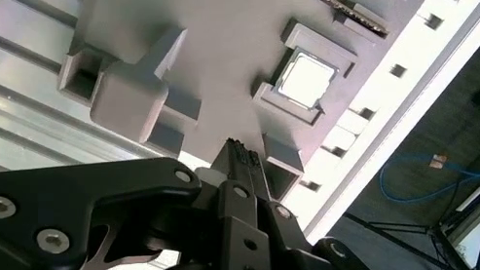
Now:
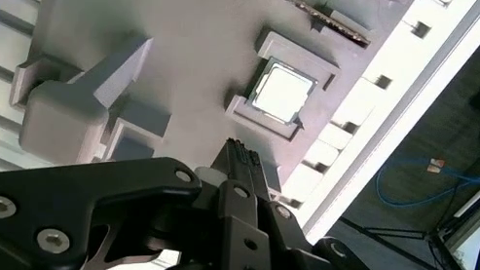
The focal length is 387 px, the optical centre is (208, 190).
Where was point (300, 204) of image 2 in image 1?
[318, 187]
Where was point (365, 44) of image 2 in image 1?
[384, 34]
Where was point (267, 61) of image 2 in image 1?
[293, 51]
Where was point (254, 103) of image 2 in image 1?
[280, 90]
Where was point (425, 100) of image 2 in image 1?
[437, 88]
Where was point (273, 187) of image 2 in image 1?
[296, 168]
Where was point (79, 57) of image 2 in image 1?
[117, 48]
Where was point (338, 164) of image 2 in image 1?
[353, 150]
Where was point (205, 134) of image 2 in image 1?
[233, 119]
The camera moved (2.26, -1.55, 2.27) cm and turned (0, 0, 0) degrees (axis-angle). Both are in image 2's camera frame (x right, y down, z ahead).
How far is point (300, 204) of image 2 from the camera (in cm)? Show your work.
Same point in image 1: (318, 187)
Lens distortion: small
Without the rotation = (318, 187) rotated by (0, 0, 0) degrees = (318, 187)
Disparity in x = 318 − 300 = 18 px
Pixels from centre = 318 − 208 = 110 px
Depth = (focal length × move right − pixels from centre × move ahead) / disparity = (387 × 2.26 − 110 × 2.27) / 18 = (874.62 − 249.7) / 18 = 624.92 / 18 = 34.7 cm
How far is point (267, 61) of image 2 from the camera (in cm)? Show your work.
Same point in image 1: (293, 51)
Lens distortion: small
Without the rotation = (293, 51) rotated by (0, 0, 0) degrees = (293, 51)
Disparity in x = 293 − 267 = 26 px
Pixels from centre = 293 − 208 = 85 px
Depth = (focal length × move right − pixels from centre × move ahead) / disparity = (387 × 2.26 − 85 × 2.27) / 26 = (874.62 − 192.95) / 26 = 681.67 / 26 = 26.2 cm
